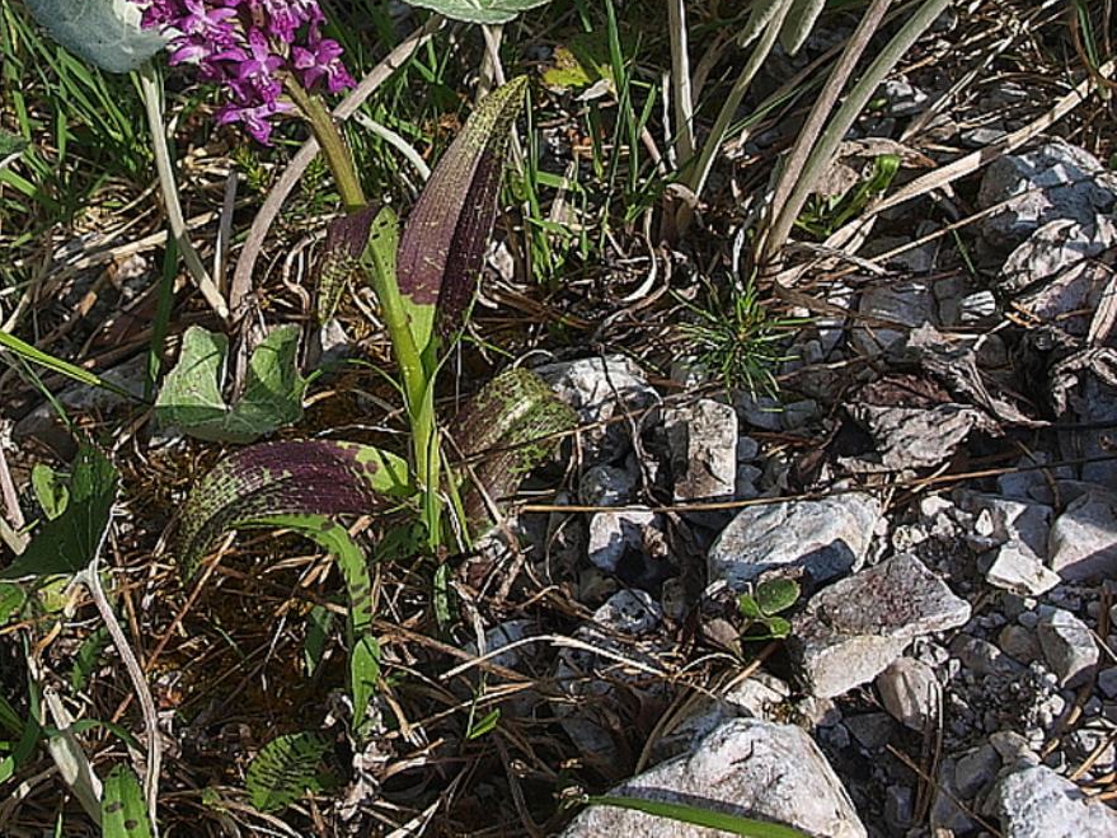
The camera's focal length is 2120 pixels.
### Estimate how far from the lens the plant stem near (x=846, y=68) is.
Approximately 60.6 centimetres.

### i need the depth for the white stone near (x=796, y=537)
Approximately 59.5 centimetres.

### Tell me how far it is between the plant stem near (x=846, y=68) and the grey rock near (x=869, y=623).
Approximately 15.8 centimetres.

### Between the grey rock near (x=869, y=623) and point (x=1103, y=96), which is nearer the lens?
The grey rock near (x=869, y=623).

